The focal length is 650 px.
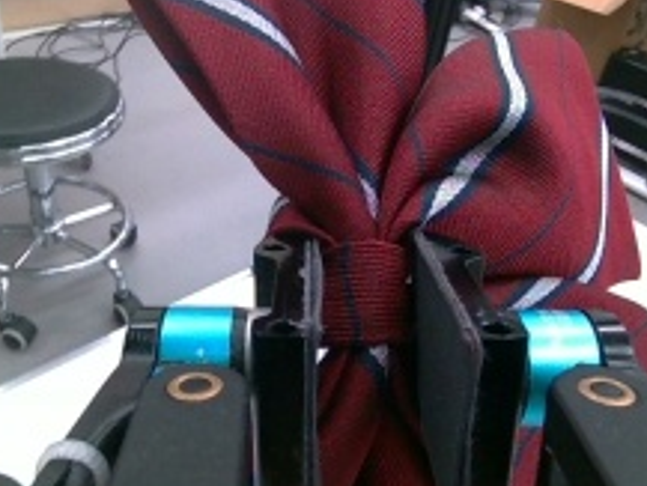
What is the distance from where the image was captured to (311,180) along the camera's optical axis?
0.11m

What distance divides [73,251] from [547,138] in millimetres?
1329

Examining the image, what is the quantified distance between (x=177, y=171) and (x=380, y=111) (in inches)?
65.54

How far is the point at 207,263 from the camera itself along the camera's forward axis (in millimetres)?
1438

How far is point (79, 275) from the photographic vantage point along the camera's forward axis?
52.27 inches

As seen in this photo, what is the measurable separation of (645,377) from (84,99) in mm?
1118

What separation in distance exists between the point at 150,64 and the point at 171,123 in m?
0.43

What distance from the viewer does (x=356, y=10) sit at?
0.11 meters

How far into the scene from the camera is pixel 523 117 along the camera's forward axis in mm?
114

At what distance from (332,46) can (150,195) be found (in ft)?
5.13

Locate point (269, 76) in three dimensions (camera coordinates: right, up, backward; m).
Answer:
(-0.009, 0.027, -0.104)

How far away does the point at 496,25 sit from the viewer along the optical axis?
313.6 cm

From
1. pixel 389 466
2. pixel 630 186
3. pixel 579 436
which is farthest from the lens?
pixel 630 186

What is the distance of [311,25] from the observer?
109 mm

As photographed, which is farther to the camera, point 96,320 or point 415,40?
point 96,320

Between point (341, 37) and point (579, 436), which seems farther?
point (341, 37)

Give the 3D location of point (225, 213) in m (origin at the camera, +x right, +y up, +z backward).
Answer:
(-0.246, 0.074, -1.607)

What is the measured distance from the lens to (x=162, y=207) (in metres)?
1.58

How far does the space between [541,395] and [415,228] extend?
42 millimetres

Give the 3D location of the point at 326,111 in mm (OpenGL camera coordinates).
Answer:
(0, 23, -114)

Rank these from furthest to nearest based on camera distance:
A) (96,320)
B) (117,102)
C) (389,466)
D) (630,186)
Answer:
(630,186) → (96,320) → (117,102) → (389,466)

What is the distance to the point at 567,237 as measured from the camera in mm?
123

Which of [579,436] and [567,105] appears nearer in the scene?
[579,436]
